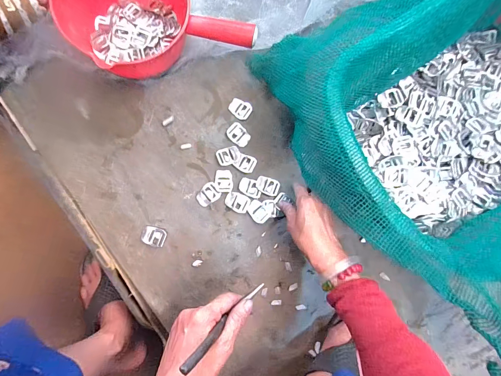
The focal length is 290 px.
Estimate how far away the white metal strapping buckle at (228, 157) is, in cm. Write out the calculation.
Opposite edges: (217, 159), (241, 153)
True size: about 4.2 cm
Size in pixels = sqrt((241 - 217)^2 + (159 - 153)^2) = 25 px
Distance from the camera = focal length * true size / size in pixels = 290 * 4.2 / 25 = 48.7 cm
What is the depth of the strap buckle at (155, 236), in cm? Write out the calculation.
Opposite edges: (142, 232), (165, 240)
True size: about 3.9 cm
Size in pixels = sqrt((165 - 142)^2 + (240 - 232)^2) = 24 px
Distance from the camera = focal length * true size / size in pixels = 290 * 3.9 / 24 = 47.1 cm
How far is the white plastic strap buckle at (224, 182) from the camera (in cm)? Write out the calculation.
Opposite edges: (223, 169), (223, 192)
True size: about 3.7 cm
Size in pixels = 192 - 169 = 23 px
Distance from the camera = focal length * true size / size in pixels = 290 * 3.7 / 23 = 46.7 cm
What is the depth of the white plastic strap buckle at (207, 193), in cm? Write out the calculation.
Opposite edges: (197, 202), (215, 189)
True size: about 3.6 cm
Size in pixels = sqrt((215 - 197)^2 + (202 - 189)^2) = 22 px
Distance from the camera = focal length * true size / size in pixels = 290 * 3.6 / 22 = 47.5 cm
